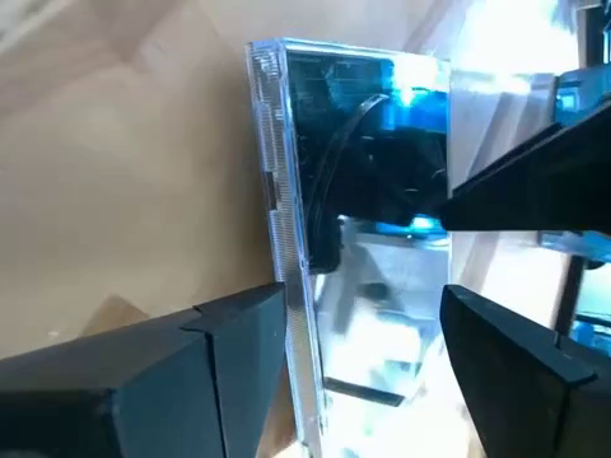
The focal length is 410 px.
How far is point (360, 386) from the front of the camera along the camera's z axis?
5.09 inches

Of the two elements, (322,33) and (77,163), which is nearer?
(77,163)

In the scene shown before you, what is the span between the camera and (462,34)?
0.224 metres

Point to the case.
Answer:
(349,167)

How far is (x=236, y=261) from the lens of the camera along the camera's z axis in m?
0.119

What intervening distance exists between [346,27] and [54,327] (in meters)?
0.126

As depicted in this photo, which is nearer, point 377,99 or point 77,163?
point 77,163

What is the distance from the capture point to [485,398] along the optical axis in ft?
0.262

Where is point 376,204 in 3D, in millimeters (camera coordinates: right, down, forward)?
(22, -8, 126)

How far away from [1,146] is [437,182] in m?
0.115

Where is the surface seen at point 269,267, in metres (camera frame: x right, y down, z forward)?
(-0.011, 0.012, 0.130)

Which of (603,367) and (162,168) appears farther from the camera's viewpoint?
(162,168)

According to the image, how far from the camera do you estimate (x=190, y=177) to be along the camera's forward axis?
104 mm

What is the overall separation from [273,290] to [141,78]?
0.182 ft

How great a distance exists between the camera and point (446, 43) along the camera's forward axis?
0.688ft

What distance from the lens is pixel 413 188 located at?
0.433 ft

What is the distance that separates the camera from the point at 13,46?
0.241ft

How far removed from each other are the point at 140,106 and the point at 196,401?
6.6 centimetres
